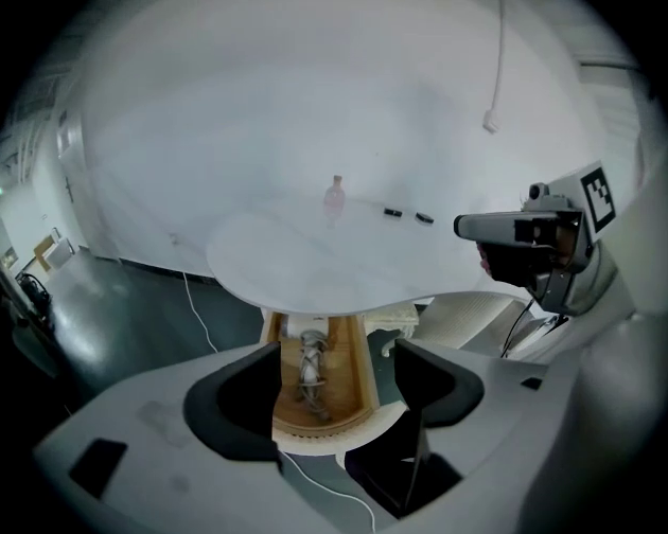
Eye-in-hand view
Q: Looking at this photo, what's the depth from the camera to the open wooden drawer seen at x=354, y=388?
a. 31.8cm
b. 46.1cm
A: a
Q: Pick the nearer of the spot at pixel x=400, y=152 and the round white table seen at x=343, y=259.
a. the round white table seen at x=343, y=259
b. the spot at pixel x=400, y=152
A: a
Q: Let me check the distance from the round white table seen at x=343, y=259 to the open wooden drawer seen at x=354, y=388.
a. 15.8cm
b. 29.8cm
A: b
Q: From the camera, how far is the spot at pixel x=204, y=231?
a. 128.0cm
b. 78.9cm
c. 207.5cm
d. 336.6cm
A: b
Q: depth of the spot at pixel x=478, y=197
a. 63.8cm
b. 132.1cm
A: a
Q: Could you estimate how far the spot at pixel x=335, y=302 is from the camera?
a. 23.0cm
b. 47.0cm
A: a
